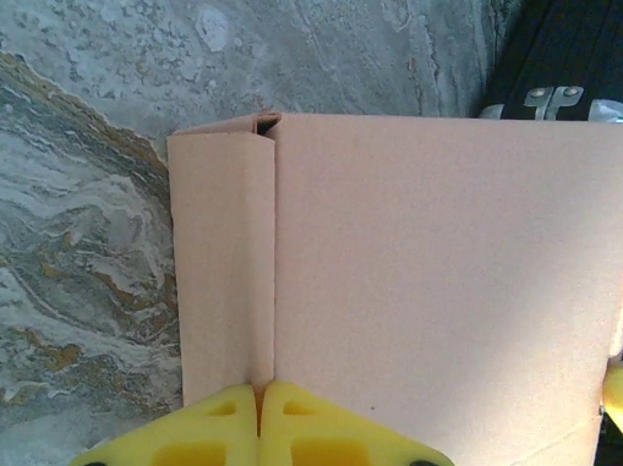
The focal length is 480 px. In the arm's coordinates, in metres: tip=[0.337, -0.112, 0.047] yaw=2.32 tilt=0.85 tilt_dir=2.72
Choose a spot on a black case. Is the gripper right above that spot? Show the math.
Black case: pixel (564, 67)
Going straight down, the gripper lands at: (148, 361)
Offset right in the picture ≈ 0.206 m
Offset up in the picture ≈ 0.091 m
Picture right, in the arm's axes = (cos(yaw), sin(yaw)) = (cos(2.32), sin(2.32)) = (-0.681, 0.732)
Picture up, in the arm's axes = (-sin(yaw), cos(yaw)) = (-0.732, -0.681)
Move = offset right × picture right + offset up × picture up = 0.206 × (-0.681, 0.732) + 0.091 × (-0.732, -0.681) = (-0.207, 0.089) m
Goal = tip + move = (0.337, -0.112) + (-0.207, 0.089) = (0.130, -0.023) m
Length of the move = √((-0.207)² + 0.089²) = 0.225 m
Lined up (within 0.02 m)? 0.225 ≥ 0.02, so no
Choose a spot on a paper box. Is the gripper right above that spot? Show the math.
Paper box: pixel (420, 269)
Going straight down, the gripper lands at: (148, 361)
Offset right in the picture ≈ 0.047 m
Offset up in the picture ≈ 0.022 m
Picture right, in the arm's axes = (cos(yaw), sin(yaw)) = (cos(2.32), sin(2.32)) = (-0.681, 0.732)
Picture up, in the arm's axes = (-sin(yaw), cos(yaw)) = (-0.732, -0.681)
Move = offset right × picture right + offset up × picture up = 0.047 × (-0.681, 0.732) + 0.022 × (-0.732, -0.681) = (-0.048, 0.019) m
Goal = tip + move = (0.337, -0.112) + (-0.048, 0.019) = (0.289, -0.093) m
Length of the move = √((-0.048)² + 0.019²) = 0.052 m
Lined up (within 0.02 m)? 0.052 ≥ 0.02, so no
